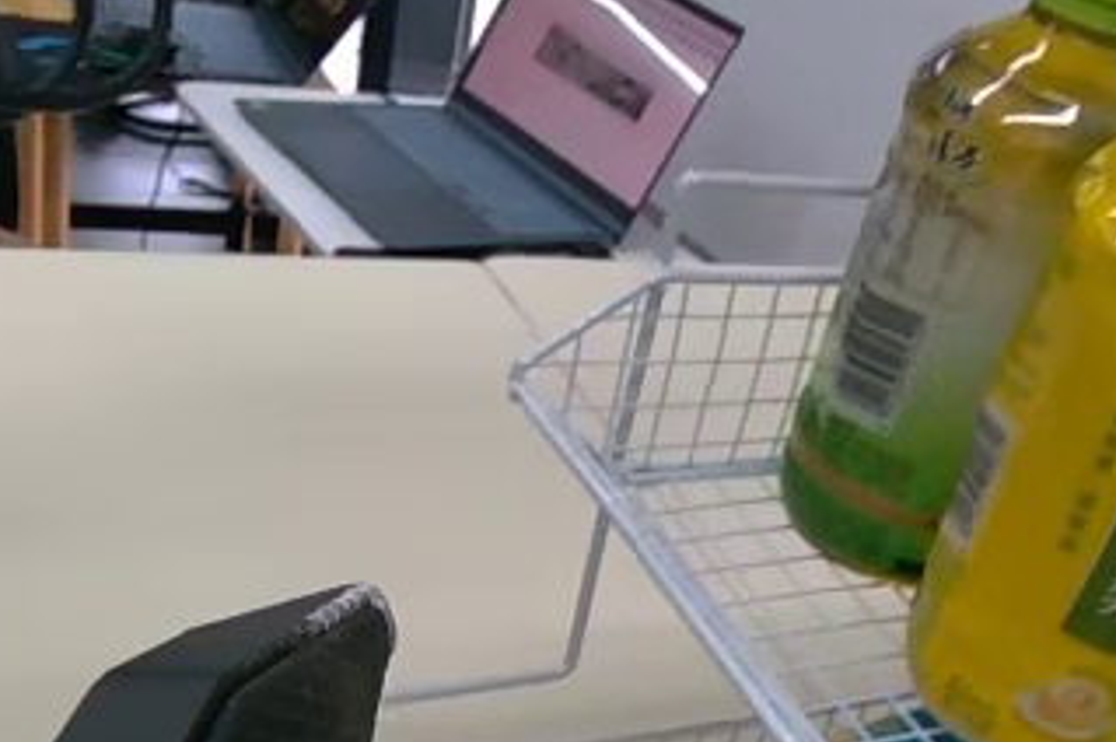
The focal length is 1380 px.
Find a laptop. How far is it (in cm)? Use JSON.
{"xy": [589, 78], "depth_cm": 125.1}
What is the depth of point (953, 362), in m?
0.288
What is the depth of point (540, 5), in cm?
130.1
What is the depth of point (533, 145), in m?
1.274
